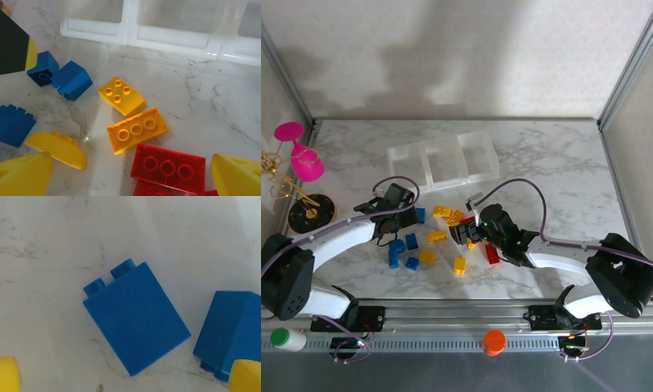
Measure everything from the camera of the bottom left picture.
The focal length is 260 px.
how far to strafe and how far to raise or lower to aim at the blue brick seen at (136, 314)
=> right 0.005 m; up 0.008 m
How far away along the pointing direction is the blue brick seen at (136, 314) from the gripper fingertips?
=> 0.024 m
